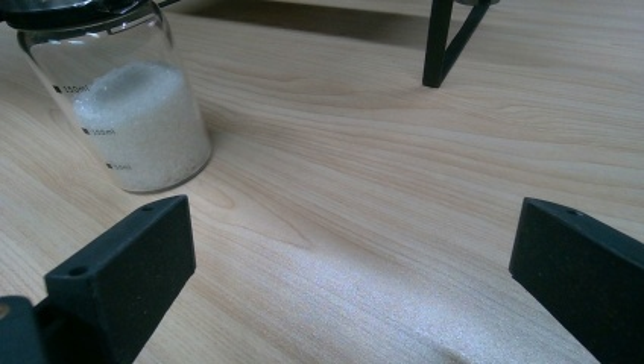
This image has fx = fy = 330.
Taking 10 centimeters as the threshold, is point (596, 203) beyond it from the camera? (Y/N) Y
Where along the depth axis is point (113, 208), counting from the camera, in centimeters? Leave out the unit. 25.7
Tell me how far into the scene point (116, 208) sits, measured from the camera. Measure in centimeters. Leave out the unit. 25.7
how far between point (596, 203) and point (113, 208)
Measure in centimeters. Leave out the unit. 35.5
